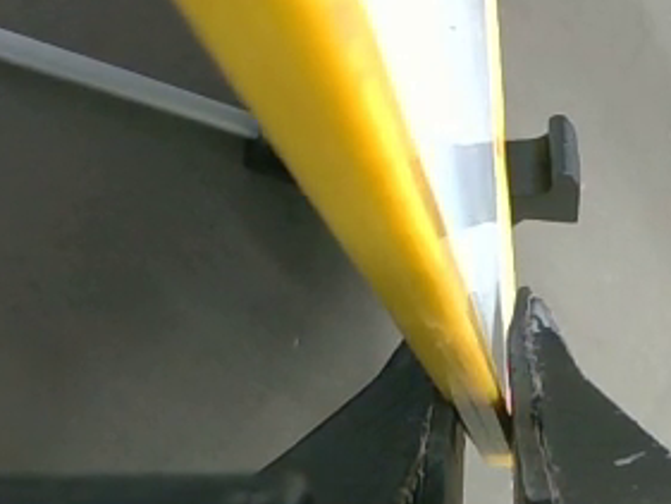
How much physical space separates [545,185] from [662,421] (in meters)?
0.091

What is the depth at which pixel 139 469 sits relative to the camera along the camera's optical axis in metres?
0.152

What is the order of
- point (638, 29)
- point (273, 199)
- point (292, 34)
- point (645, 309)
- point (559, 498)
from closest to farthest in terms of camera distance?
point (292, 34), point (559, 498), point (273, 199), point (645, 309), point (638, 29)

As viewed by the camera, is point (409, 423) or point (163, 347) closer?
point (409, 423)

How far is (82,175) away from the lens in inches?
6.25

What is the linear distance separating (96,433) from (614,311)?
141mm

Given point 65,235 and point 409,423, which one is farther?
point 65,235

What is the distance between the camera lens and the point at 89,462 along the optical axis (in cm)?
14.8

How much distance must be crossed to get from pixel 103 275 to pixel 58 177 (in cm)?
1.7

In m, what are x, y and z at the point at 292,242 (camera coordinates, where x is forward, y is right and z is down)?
(0.181, -0.008, -0.002)

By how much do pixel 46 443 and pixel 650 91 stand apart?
0.210m

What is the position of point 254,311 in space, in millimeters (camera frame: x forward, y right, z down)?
(172, -14, 11)

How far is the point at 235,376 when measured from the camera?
6.56 inches

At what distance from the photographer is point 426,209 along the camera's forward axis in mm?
73

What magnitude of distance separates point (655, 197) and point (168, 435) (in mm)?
170

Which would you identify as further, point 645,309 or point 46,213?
point 645,309

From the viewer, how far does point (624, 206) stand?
255 millimetres

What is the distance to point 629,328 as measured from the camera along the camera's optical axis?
0.795 feet

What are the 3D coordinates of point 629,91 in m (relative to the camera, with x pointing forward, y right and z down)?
(0.274, 0.089, -0.049)

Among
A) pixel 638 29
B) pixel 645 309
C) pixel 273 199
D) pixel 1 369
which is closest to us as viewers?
pixel 1 369

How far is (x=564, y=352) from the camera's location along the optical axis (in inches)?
4.83

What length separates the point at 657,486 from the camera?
80mm

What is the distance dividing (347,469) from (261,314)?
0.291 ft
